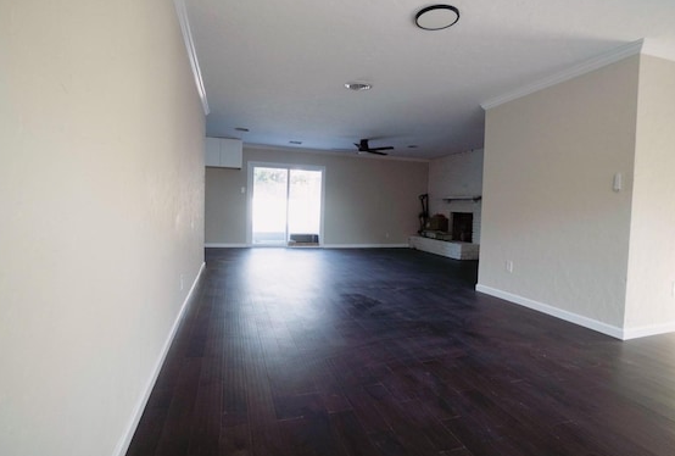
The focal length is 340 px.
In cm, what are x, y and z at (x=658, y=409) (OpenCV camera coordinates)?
(178, 100, 185)

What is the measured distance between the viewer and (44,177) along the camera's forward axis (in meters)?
0.79

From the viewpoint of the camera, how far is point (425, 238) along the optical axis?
868cm

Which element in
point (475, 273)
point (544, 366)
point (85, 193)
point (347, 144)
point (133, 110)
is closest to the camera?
point (85, 193)

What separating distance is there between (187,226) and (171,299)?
1.03 m

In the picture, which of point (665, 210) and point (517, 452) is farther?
point (665, 210)

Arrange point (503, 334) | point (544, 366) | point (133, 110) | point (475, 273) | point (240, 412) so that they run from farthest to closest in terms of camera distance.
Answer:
point (475, 273) > point (503, 334) > point (544, 366) > point (240, 412) > point (133, 110)

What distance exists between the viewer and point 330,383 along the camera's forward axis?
2034 mm

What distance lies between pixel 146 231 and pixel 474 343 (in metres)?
2.44

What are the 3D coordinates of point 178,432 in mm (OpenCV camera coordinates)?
(-725, 931, 1569)

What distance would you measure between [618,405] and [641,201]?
6.06 ft

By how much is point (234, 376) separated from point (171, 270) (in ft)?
3.08

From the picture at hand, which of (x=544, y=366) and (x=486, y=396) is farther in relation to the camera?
(x=544, y=366)

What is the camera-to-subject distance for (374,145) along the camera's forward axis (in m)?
7.48

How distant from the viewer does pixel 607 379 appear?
2164mm

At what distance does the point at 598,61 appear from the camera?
298cm

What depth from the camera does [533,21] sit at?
243cm

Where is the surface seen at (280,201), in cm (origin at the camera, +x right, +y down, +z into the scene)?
(-139, -64, 846)

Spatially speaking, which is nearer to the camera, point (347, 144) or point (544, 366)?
point (544, 366)

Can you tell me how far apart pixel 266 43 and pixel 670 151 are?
11.9 ft

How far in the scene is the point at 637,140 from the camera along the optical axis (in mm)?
2787

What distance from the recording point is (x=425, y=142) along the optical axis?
6916mm

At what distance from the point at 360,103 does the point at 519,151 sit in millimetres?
2048
